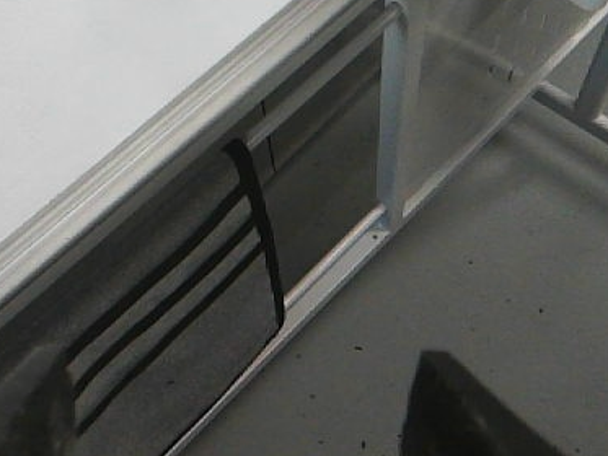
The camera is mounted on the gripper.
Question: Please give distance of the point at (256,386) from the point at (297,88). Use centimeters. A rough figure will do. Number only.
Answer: 73

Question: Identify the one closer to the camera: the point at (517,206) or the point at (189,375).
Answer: point at (189,375)

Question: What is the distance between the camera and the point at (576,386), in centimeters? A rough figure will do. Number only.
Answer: 111

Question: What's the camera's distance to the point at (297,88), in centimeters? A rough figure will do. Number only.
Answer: 47

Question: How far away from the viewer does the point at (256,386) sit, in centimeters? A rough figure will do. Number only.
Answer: 113

